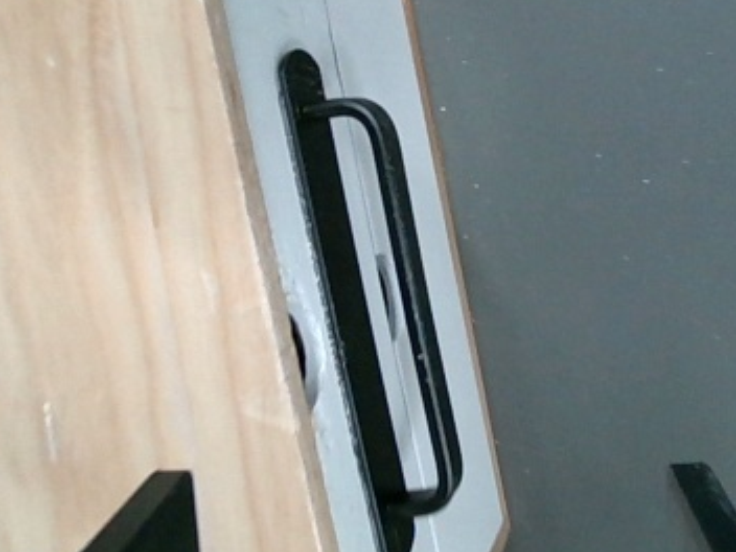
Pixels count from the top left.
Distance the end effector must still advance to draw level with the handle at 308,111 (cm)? I'd say 14.2 centimeters.
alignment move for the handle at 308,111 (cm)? Move 5.5 centimeters left and 8.8 centimeters up to align with the handle at 308,111.
